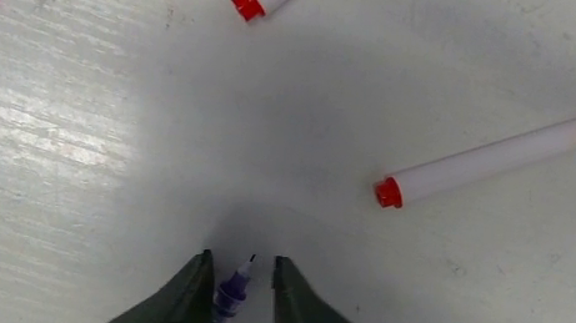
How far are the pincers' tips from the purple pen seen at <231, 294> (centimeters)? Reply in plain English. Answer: 1.1 centimeters in a straight line.
